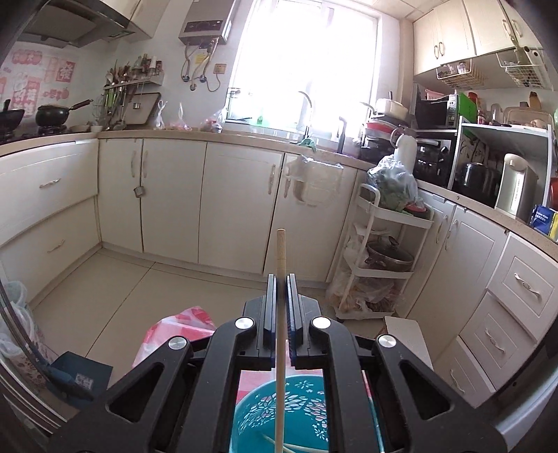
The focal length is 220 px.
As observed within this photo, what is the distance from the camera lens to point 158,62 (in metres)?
1.09

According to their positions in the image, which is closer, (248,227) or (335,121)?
(248,227)

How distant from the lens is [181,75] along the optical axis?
46.95 inches

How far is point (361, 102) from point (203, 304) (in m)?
1.62

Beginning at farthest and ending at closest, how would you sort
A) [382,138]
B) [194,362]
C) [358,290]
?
[382,138] > [358,290] > [194,362]

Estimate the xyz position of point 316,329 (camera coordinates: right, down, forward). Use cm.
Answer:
(1.5, 3.9, 7.4)

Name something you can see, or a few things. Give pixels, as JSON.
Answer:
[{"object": "teal basket", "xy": [299, 421]}]

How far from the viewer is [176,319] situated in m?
0.39

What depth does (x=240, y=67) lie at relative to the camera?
1277 millimetres

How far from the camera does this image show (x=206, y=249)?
1.12 meters

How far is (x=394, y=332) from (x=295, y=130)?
143.0 cm

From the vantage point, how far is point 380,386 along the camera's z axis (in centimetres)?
4.9

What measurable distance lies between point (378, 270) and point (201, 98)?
1577mm

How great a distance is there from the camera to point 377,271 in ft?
2.97

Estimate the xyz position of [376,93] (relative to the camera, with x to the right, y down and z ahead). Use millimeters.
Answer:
(781, -1058, 1326)

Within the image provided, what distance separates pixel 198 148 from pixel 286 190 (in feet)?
1.55

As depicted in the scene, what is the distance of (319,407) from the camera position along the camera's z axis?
0.16 metres

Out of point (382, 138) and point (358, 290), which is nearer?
point (358, 290)
